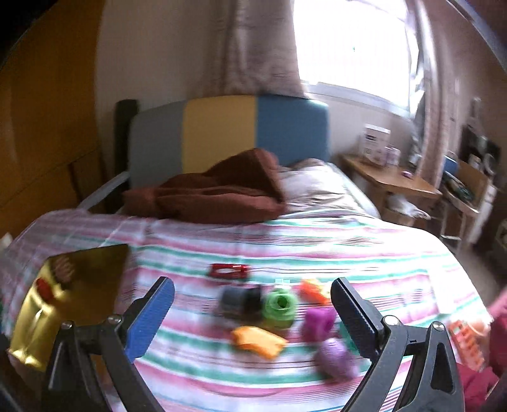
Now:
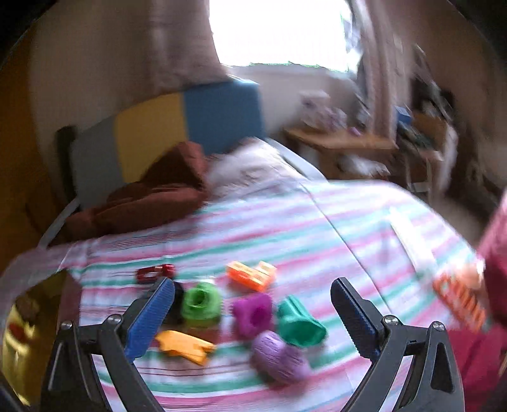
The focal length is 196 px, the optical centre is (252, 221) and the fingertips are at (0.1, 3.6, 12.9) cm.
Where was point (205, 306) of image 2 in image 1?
[286, 309]
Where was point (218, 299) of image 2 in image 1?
[294, 304]
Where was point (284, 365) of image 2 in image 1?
[342, 366]
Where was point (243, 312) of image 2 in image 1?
[322, 318]
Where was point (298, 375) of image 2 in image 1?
[351, 374]
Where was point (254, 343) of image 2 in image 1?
[321, 345]
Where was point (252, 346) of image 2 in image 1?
[319, 348]
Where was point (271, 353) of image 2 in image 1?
[333, 355]
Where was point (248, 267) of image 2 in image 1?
[320, 283]
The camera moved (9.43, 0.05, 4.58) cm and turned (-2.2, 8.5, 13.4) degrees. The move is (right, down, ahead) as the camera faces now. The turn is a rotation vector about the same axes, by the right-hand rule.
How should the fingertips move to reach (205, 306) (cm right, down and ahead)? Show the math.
Match in image 1: (286, 309)
Lens distortion: too large to triangulate
Depth by eye ≈ 21.4 cm
Right of the camera ≈ -5.6 cm
Down from the camera ≈ 10.2 cm
From the fingertips = (right, down, depth) - fingertips = (-5.6, 10.2, 21.4) - (0.1, 3.6, 12.9) = (-5.7, 6.6, 8.5) cm
Between the fingers? no
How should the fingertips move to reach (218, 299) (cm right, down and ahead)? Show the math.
Match in image 1: (294, 304)
Lens distortion: too large to triangulate
Depth by eye ≈ 22.8 cm
Right of the camera ≈ -4.3 cm
Down from the camera ≈ 9.7 cm
From the fingertips = (right, down, depth) - fingertips = (-4.3, 9.7, 22.8) - (0.1, 3.6, 12.9) = (-4.4, 6.1, 9.9) cm
Between the fingers? no
